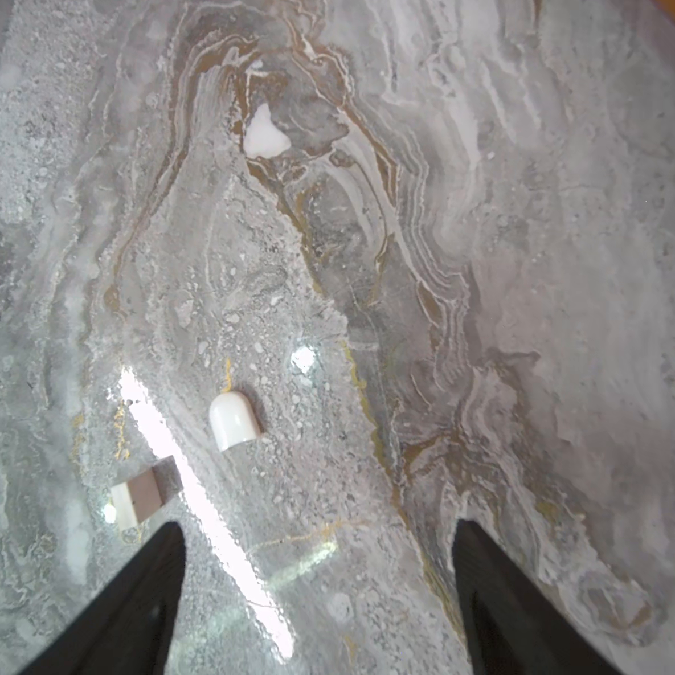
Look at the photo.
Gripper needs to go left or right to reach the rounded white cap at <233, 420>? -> Left
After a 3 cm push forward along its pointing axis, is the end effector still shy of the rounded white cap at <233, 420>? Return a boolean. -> True
